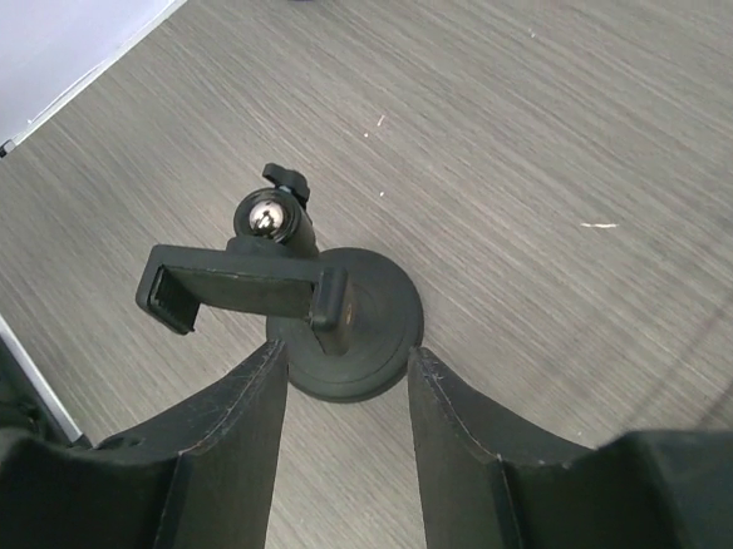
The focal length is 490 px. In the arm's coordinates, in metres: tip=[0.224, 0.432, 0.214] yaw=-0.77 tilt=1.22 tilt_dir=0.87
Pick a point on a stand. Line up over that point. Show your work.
Stand: pixel (315, 313)
Going straight down, the gripper lands at: (397, 423)
Error right in the image ≈ -0.010 m
Error up in the image ≈ 0.016 m
Image right, in the arm's axes = (cos(yaw), sin(yaw)) = (cos(-0.77), sin(-0.77)) = (0.718, -0.696)
Image up, in the arm's axes = (-sin(yaw), cos(yaw)) = (0.696, 0.718)
Move = error right * image right + error up * image up = -0.010 * (0.718, -0.696) + 0.016 * (0.696, 0.718) = (0.004, 0.018) m
New position = tip + move = (0.224, 0.432) + (0.004, 0.018) = (0.228, 0.450) m
Distance to move = sqrt(0.004^2 + 0.018^2) = 0.018 m
Lined up before moving (within 0.02 m)? 0.018 < 0.02, so yes
